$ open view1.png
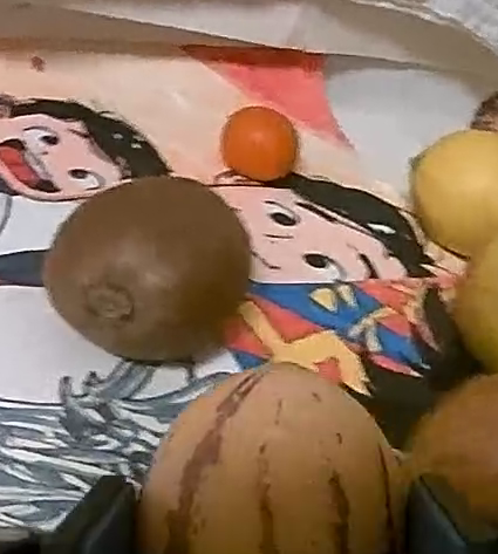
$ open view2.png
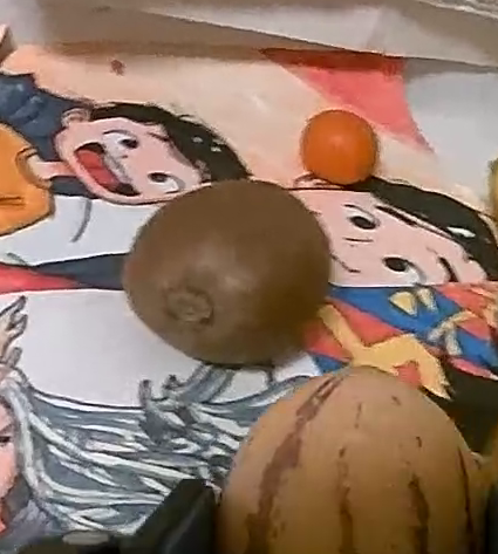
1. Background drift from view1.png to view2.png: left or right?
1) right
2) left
1)
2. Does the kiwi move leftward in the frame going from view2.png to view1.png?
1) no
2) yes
2)
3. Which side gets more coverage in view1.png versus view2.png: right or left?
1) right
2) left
1)
